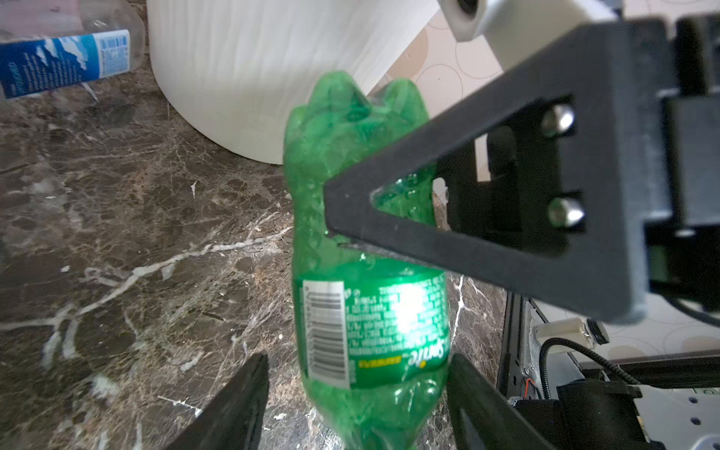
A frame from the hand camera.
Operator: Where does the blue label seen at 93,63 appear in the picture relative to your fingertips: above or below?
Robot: above
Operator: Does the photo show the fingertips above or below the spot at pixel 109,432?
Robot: above
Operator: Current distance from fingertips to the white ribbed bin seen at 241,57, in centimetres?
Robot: 22.3 centimetres
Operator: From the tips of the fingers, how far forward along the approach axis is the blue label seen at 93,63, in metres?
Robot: 0.182 metres
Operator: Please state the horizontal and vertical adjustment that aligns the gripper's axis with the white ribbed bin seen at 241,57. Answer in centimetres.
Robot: left: 8.9 centimetres, up: 10.9 centimetres
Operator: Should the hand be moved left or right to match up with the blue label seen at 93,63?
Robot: left
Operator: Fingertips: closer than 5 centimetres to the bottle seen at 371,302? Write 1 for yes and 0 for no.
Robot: 1
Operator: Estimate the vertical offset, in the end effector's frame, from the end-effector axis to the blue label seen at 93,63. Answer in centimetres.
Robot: up: 10.6 centimetres
